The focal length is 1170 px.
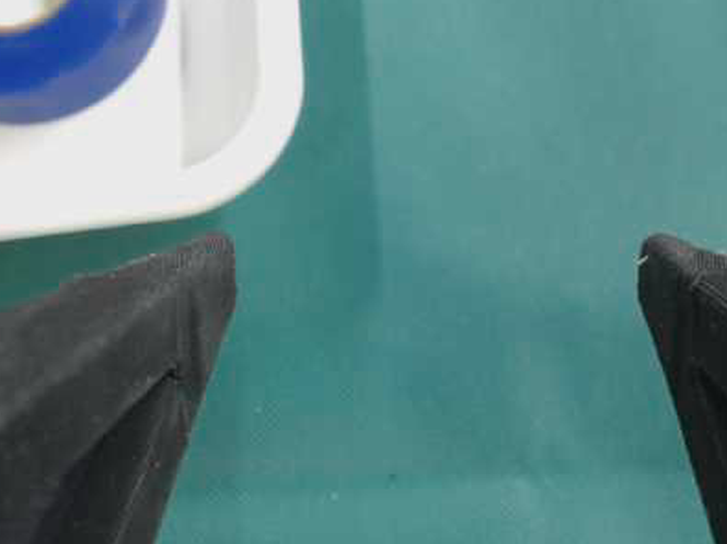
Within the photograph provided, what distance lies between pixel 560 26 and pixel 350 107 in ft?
0.201

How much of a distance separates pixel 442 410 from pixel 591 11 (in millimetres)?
117

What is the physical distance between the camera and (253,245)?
0.309 m

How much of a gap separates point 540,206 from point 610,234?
0.063 ft

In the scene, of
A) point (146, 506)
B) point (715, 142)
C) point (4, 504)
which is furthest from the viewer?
point (715, 142)

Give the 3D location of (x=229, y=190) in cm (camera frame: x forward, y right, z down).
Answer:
(27.0, -3.1, -1.9)

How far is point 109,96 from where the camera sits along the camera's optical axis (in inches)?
12.96

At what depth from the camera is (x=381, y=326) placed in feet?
0.974

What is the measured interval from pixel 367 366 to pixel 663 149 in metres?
0.095

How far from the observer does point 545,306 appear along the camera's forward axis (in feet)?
0.958

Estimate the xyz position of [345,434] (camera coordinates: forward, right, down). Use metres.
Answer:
(0.290, -0.004, 0.040)

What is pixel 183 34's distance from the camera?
0.332 m

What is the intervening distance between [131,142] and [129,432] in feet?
0.641

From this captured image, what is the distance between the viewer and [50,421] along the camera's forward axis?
10.7 centimetres

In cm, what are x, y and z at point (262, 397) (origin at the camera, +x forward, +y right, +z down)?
(29.6, -2.5, 3.2)

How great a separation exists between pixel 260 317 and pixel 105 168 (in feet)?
0.207

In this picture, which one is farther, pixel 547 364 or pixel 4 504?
pixel 547 364

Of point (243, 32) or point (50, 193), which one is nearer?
point (50, 193)

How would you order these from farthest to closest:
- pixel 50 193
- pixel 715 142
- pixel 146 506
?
pixel 715 142 → pixel 50 193 → pixel 146 506

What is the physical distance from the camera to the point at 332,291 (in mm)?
302

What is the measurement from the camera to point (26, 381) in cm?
10.5

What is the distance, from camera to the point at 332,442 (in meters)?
0.290

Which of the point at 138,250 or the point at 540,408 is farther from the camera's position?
the point at 138,250
